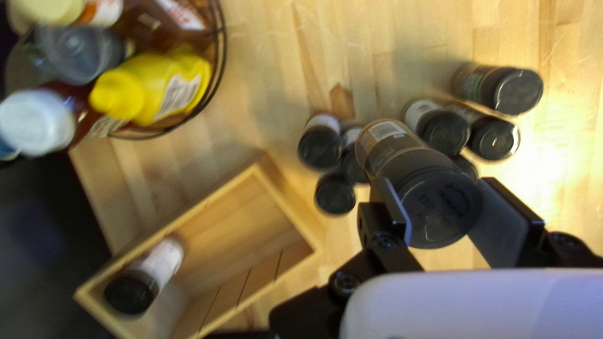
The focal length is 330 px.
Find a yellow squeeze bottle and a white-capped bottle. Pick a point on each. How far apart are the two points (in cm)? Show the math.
Yellow squeeze bottle: at (150, 88), depth ≈ 28.5 cm
White-capped bottle: at (37, 119), depth ≈ 26.9 cm
Difference in the image plane ≈ 9.0 cm
Depth difference = 28.5 - 26.9 = 1.6 cm
Distance = √(difference in the image plane² + depth difference²) = √(9.0² + 1.6²) = 9.1 cm
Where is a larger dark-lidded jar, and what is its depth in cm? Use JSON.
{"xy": [402, 150], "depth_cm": 17.9}
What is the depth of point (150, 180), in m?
0.481
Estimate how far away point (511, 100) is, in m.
0.288
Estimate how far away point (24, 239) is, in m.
0.550
